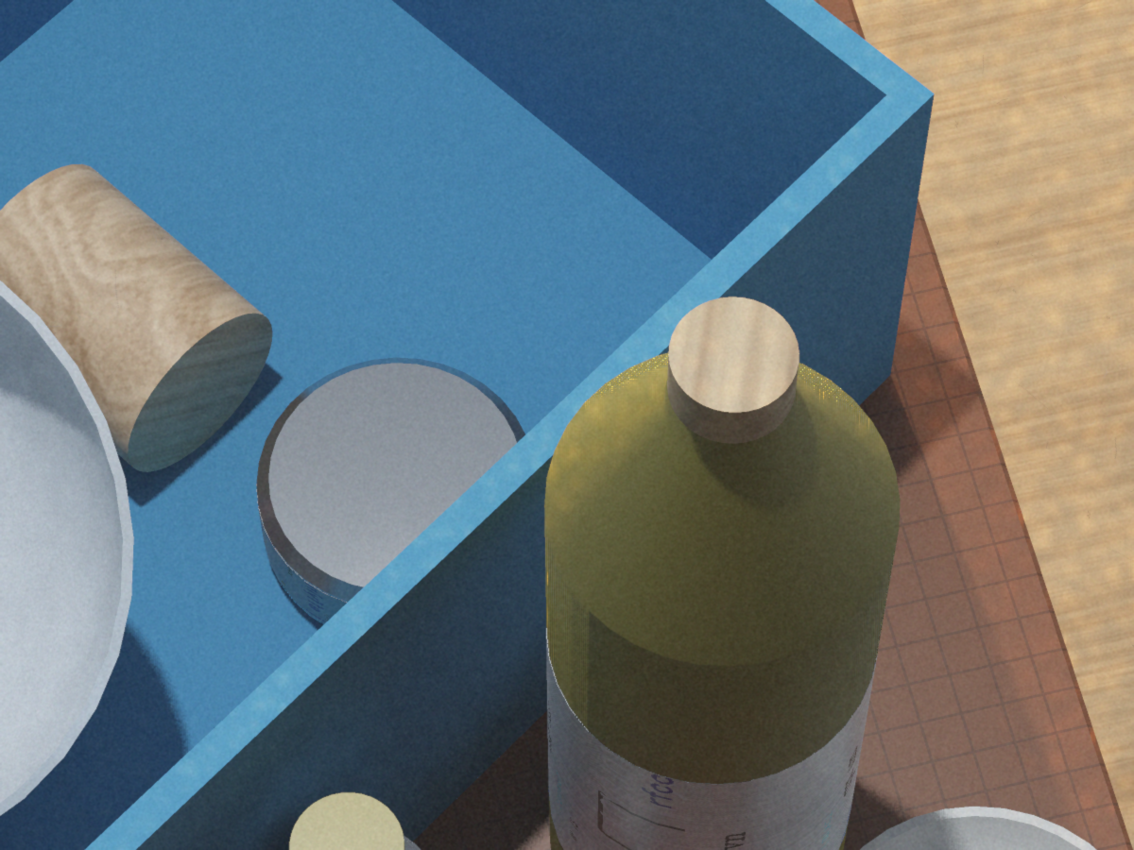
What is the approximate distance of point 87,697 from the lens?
108.0 centimetres

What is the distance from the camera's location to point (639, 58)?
1.197 m

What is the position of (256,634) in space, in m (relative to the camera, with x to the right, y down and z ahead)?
(-0.095, 0.064, 1.203)

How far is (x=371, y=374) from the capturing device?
1.204m

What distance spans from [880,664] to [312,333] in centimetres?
21.1

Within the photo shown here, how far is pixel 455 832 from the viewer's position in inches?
46.34

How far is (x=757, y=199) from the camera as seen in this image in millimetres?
1205

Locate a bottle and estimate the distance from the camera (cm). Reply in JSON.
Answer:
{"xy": [713, 596], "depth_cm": 93.7}

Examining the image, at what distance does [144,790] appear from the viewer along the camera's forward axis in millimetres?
1180

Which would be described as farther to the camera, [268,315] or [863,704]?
[268,315]

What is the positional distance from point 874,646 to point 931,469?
23.2 cm

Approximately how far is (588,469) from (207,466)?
0.303 meters

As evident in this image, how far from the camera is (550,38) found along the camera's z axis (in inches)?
48.62

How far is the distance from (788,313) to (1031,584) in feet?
0.480

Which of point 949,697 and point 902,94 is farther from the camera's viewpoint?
point 949,697

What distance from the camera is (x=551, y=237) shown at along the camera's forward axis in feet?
4.154

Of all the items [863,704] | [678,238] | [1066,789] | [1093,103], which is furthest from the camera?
[1093,103]

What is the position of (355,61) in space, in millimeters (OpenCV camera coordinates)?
(-70, -120, 1297)
